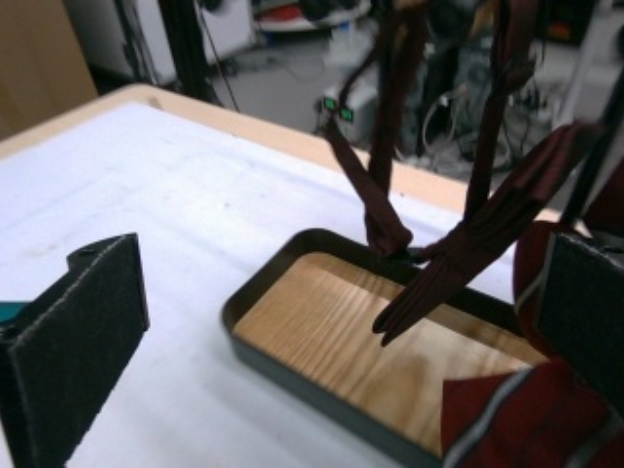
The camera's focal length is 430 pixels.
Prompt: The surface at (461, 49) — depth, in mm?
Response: It's 1448mm away.

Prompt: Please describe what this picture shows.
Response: A dark-rimmed tray with a wood-grain base rests on a white table between two black gripper fingers, with dark red straps hanging over it, a striped red cloth at the lower right, and blurred equipment and cables in the background.

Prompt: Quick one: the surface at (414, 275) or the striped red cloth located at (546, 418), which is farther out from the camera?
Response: the surface at (414, 275)

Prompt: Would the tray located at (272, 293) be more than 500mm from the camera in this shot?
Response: No

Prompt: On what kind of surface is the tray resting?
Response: A white tabletop with a light wooden edge.

